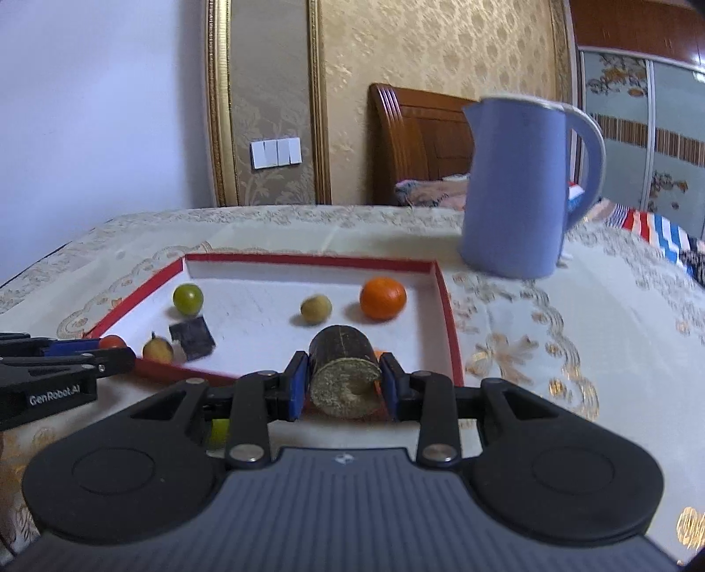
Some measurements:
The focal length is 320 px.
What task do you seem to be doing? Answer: I seem to be picking up or placing a dark cylindrical object at a white tray with a red rim.
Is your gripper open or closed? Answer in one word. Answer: Closed
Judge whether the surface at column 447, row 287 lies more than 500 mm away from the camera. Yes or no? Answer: No.
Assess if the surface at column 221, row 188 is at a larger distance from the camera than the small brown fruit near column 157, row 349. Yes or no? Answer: Yes.
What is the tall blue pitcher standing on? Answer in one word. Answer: Tablecloth
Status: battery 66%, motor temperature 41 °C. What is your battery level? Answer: My battery level is 66%.
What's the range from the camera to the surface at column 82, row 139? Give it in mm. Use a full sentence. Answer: From where the picture was taken, the surface at column 82, row 139 is about 716 mm away.
